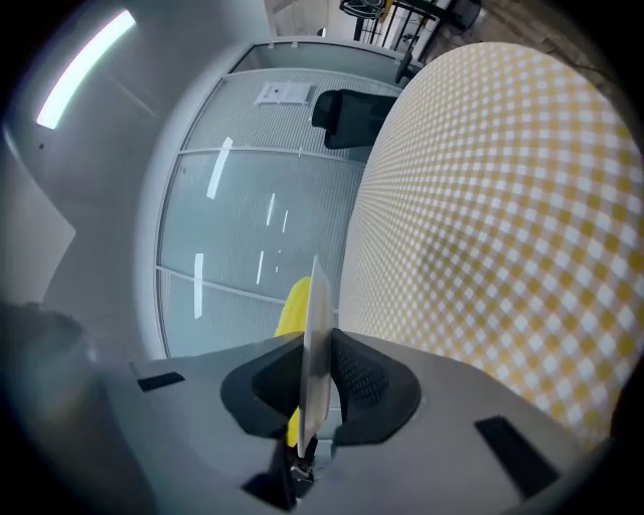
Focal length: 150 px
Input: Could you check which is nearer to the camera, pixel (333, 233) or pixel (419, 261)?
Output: pixel (419, 261)
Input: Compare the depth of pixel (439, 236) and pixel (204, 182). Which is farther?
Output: pixel (204, 182)
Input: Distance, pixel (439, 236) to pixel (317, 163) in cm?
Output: 101.6 cm
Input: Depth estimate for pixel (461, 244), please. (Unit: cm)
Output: 14.4 cm
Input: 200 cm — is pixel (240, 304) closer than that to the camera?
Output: yes
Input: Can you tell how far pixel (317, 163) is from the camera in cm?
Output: 95.9 cm
